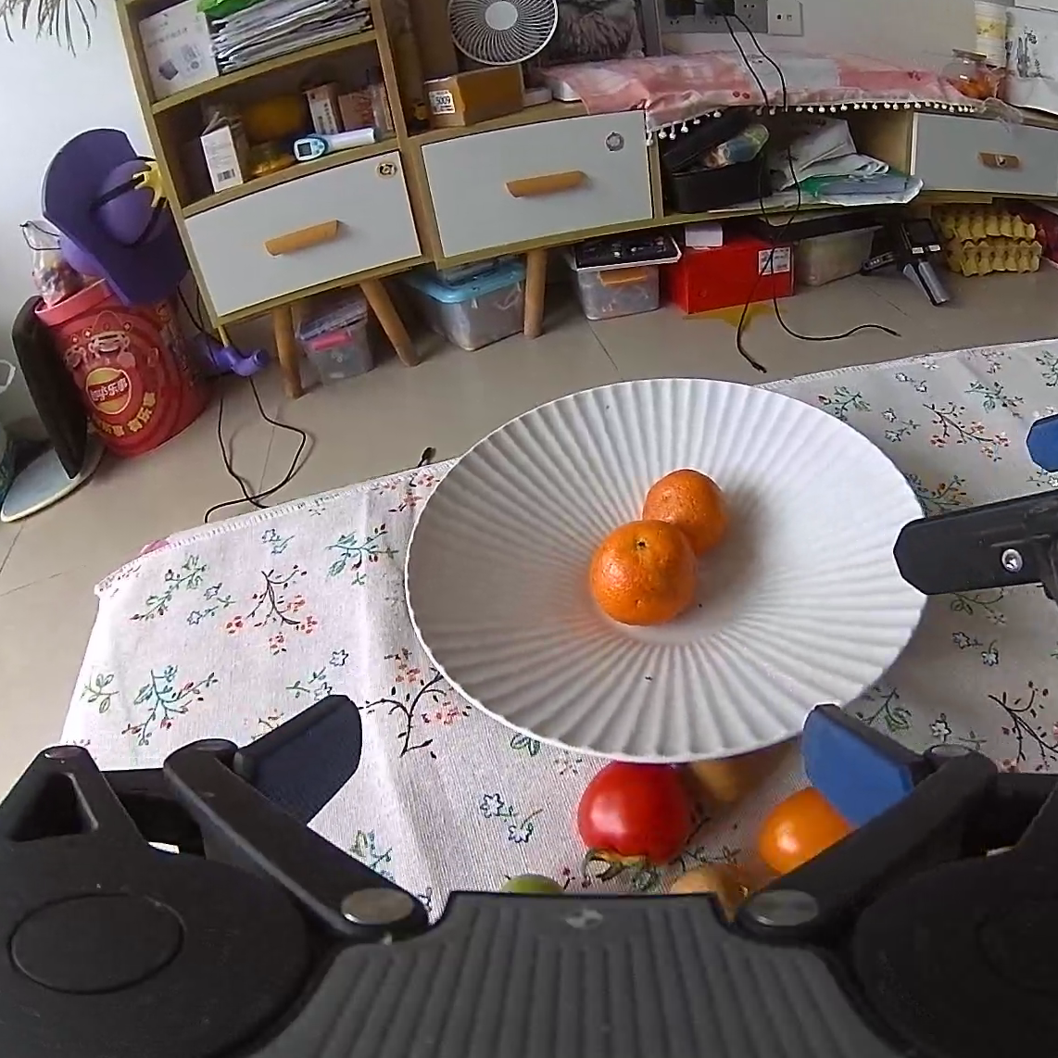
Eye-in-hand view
Query: Find the depth of the red tomato near (631,810). Give it in centimetres.
Result: around 20.3 cm
Query: will need to grip the red tomato near (631,810), how wide is it
Give it in centimetres.
Result: around 3.6 cm
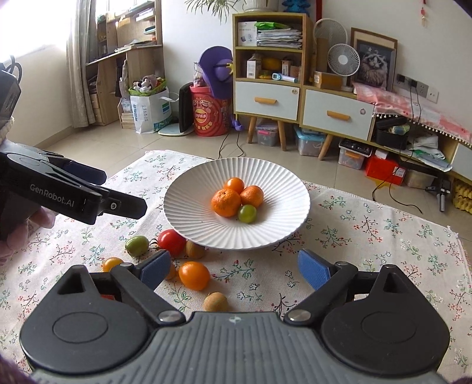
Query: Find the depth of the white ribbed plate. Give it in centimetres.
Result: around 30.9 cm
